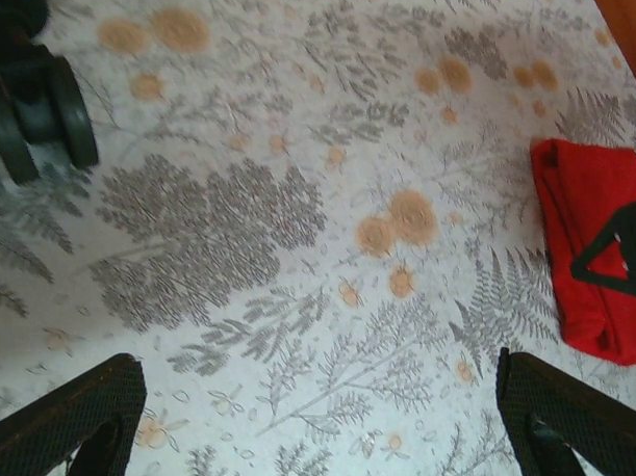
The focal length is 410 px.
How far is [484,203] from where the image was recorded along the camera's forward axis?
0.361 m

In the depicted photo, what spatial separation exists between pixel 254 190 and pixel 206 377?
0.120m

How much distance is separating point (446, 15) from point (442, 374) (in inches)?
14.00

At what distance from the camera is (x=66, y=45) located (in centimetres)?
24.5

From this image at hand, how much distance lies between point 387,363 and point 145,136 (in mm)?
216

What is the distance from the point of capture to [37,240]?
0.211 metres

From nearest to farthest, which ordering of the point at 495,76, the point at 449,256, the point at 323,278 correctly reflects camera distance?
1. the point at 323,278
2. the point at 449,256
3. the point at 495,76

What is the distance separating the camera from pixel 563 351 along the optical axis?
1.147 ft

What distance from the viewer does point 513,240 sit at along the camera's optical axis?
1.191 feet

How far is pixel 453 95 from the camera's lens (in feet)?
1.265

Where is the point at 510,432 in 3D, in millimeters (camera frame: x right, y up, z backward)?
(43, -44, -91)

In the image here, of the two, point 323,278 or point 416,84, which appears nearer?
point 323,278

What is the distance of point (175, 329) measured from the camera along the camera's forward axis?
22.7cm

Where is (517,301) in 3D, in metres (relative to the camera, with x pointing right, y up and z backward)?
(0.169, -0.054, -0.344)

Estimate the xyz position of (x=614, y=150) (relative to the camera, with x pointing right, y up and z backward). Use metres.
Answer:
(0.326, 0.097, -0.444)

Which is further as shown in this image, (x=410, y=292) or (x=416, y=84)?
(x=416, y=84)

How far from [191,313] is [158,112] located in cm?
13.0

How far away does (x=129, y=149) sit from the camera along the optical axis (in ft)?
0.802

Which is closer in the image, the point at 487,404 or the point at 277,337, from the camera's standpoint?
the point at 277,337

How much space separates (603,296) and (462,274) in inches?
5.50

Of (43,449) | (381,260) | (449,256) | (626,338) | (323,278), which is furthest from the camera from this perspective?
(626,338)

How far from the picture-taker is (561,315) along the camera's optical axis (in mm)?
362

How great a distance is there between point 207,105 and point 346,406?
0.717 feet
